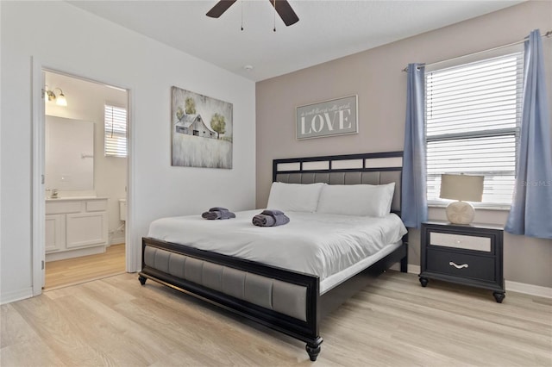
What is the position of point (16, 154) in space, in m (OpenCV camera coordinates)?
(-2.30, -0.26, 2.55)

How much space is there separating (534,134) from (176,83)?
400cm

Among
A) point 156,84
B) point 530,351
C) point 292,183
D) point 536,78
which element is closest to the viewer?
point 530,351

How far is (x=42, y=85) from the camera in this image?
2740mm

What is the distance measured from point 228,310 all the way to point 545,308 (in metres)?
2.65

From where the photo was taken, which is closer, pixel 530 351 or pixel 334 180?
pixel 530 351

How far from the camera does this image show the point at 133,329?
2.05 meters

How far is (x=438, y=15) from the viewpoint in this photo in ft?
9.99

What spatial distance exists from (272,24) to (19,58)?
2.44 meters

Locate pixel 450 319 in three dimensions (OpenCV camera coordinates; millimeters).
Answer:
(1359, 1057, 2238)

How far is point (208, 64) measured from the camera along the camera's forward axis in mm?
4262

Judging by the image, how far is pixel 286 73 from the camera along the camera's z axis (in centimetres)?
467

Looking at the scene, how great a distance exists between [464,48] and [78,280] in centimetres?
491

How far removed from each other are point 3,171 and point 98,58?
57.7 inches

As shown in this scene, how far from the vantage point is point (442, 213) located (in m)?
3.30

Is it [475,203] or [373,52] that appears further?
[373,52]

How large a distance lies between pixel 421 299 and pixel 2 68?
167 inches

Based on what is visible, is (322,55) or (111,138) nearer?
(322,55)

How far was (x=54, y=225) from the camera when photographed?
12.8ft

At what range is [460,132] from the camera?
126 inches

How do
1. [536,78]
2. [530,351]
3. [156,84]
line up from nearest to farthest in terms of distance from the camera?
[530,351] < [536,78] < [156,84]

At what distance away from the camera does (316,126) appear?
431cm

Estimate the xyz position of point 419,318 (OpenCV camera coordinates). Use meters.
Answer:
(1.12, 1.05, 2.25)
